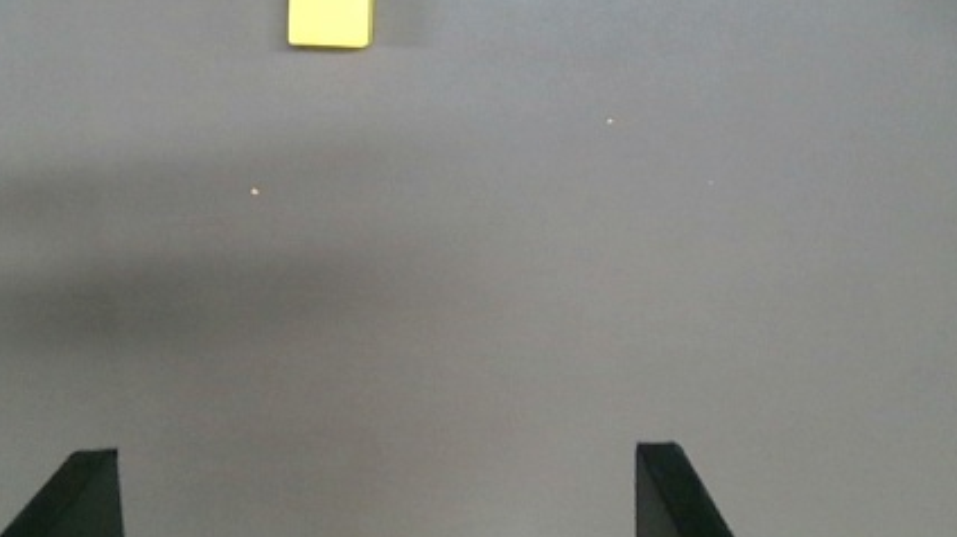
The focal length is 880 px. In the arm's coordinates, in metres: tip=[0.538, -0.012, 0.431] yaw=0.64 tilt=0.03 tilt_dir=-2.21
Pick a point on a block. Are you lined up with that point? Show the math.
Block: pixel (330, 5)
Going straight down, the gripper lands at: (432, 151)
Offset right in the image ~ -0.059 m
Offset up in the image ~ 0.097 m
Image right, in the arm's axes = (cos(yaw), sin(yaw)) = (cos(0.64), sin(0.64)) = (0.802, 0.597)
Image up, in the arm's axes = (-sin(yaw), cos(yaw)) = (-0.597, 0.802)
Move = offset right * image right + offset up * image up = -0.059 * (0.802, 0.597) + 0.097 * (-0.597, 0.802) = (-0.105, 0.043) m
New position = tip + move = (0.538, -0.012) + (-0.105, 0.043) = (0.433, 0.031) m
Length of the move = sqrt((-0.105)**2 + 0.043**2) = 0.113 m
Lined up (within 0.02 m)? 0.113 >= 0.02, so no
